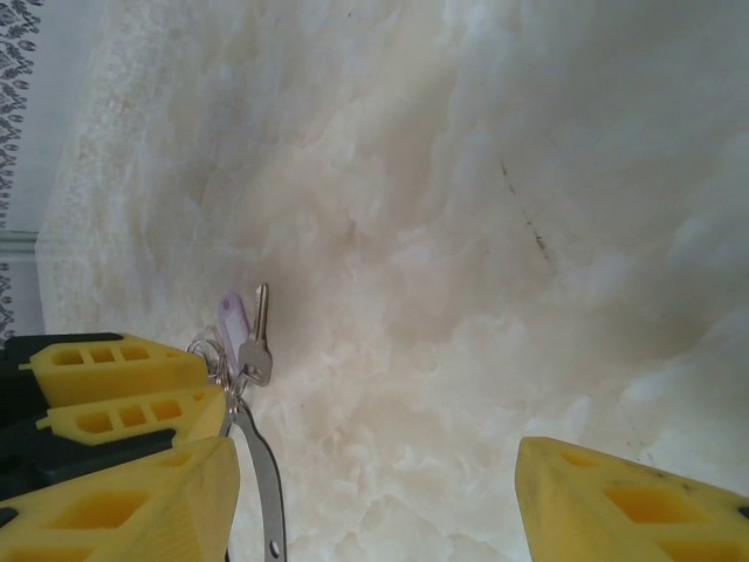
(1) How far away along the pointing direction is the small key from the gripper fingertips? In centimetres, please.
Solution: 13.4 centimetres
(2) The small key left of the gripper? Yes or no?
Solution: yes
